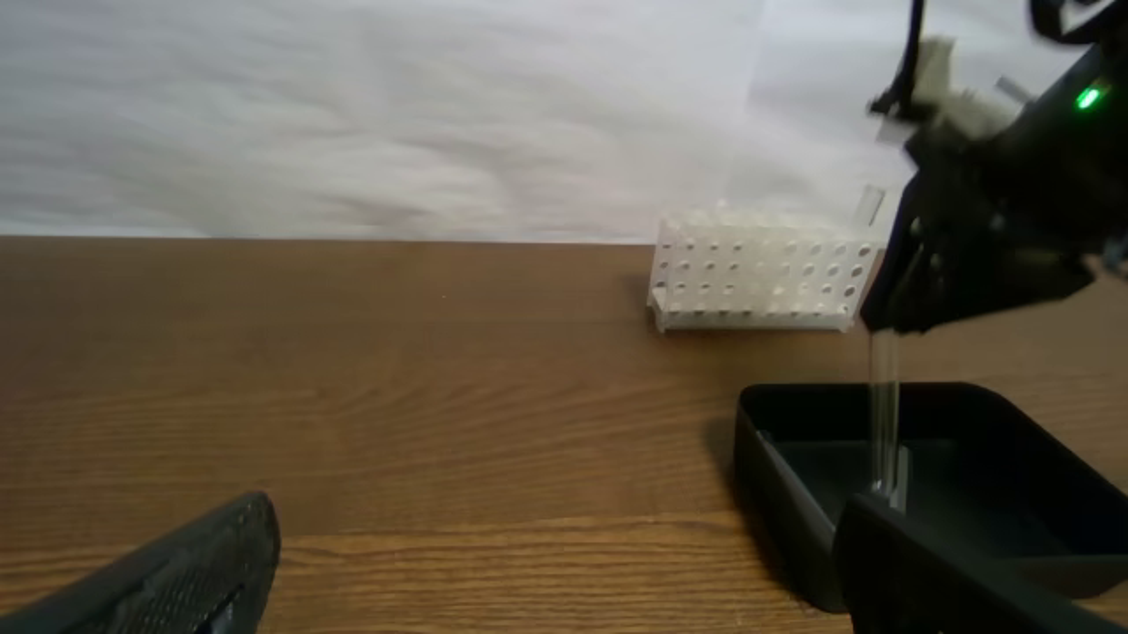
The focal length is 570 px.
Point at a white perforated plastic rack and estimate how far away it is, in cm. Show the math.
Pixel: (758, 270)
Opposite edges: (766, 213), (766, 326)
Apparent span = 326 - 213 = 113 px
True span ≈ 9.8 cm
Distance from the camera = focal length * true span / apparent span = 570 * 9.8 / 113 = 49.4 cm
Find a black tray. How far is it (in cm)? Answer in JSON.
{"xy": [1009, 493], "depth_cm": 34.8}
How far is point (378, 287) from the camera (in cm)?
52.6
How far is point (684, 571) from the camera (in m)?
0.29
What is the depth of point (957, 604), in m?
0.07
